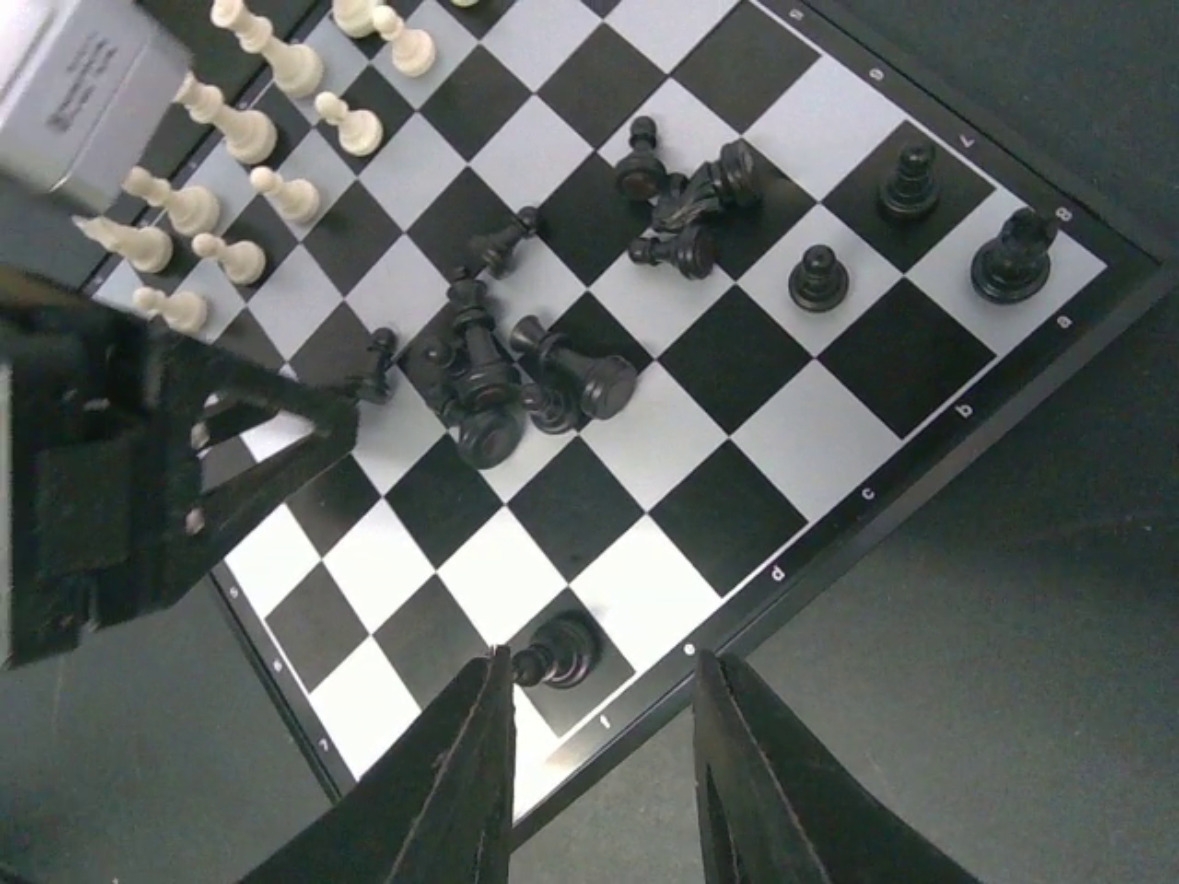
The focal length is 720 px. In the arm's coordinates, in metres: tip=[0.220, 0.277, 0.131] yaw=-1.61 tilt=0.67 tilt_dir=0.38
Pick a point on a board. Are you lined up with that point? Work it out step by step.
Board: pixel (783, 431)
Going straight down, the gripper lands at: (723, 623)
Gap right in the image ≈ 0.018 m
Gap up in the image ≈ 0.052 m
Image right, in the arm's axes = (cos(yaw), sin(yaw)) = (cos(-1.61), sin(-1.61)) = (-0.039, -0.999)
Image up, in the arm's axes = (-sin(yaw), cos(yaw)) = (0.999, -0.039)
Move = gap right × image right + gap up × image up = 0.018 × (-0.039, -0.999) + 0.052 × (0.999, -0.039) = (0.051, -0.020) m
Target = tip + move = (0.220, 0.277) + (0.051, -0.020) = (0.271, 0.257) m
Distance to move = √(0.051² + (-0.020)²) = 0.055 m
Lined up (within 0.02 m)? 0.055 ≥ 0.02, so no
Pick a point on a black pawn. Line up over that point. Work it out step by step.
Black pawn: pixel (820, 275)
Going straight down, the gripper lands at: (723, 623)
Gap right in the image ≈ 0.030 m
Gap up in the image ≈ 0.087 m
Image right, in the arm's axes = (cos(yaw), sin(yaw)) = (cos(-1.61), sin(-1.61)) = (-0.039, -0.999)
Image up, in the arm's axes = (-sin(yaw), cos(yaw)) = (0.999, -0.039)
Move = gap right × image right + gap up × image up = 0.030 × (-0.039, -0.999) + 0.087 × (0.999, -0.039) = (0.086, -0.033) m
Target = tip + move = (0.220, 0.277) + (0.086, -0.033) = (0.306, 0.244) m
Distance to move = √(0.086² + (-0.033)²) = 0.092 m
Already lined up (within 0.02 m)? 0.092 ≥ 0.02, so no
